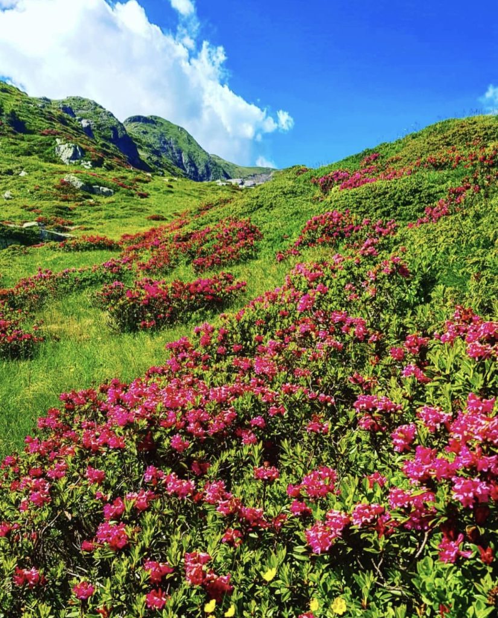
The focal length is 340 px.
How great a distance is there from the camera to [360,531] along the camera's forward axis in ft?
6.70

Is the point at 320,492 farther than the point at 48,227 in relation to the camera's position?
No

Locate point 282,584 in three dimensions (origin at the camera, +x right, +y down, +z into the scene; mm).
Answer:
(196, 1623, 2031)

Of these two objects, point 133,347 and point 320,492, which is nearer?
point 320,492

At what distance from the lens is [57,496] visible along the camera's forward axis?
324cm

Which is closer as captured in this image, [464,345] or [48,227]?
[464,345]

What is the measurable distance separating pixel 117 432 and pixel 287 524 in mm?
2166

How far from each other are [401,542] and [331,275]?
5.69 meters

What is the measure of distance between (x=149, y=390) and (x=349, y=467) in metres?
2.67

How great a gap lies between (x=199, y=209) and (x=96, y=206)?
1542 centimetres

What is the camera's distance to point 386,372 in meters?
3.99

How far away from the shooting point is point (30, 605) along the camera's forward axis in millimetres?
2377

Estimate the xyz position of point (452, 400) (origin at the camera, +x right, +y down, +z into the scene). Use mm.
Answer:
(1615, 726, 2738)

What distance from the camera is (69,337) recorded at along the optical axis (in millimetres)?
9156

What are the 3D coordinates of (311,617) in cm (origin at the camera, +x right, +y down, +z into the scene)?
(33, 164, 183)

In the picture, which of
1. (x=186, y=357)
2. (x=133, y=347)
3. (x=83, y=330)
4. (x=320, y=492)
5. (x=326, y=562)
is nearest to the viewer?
(x=326, y=562)

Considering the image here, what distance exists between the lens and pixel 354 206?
13008 mm

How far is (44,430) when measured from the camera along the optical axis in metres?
5.32

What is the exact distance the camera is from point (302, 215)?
1634 centimetres

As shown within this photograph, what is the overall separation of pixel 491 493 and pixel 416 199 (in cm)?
1249

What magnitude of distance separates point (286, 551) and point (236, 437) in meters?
1.49

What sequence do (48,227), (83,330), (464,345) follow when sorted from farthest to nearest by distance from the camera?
(48,227) → (83,330) → (464,345)

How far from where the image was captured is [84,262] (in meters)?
18.2
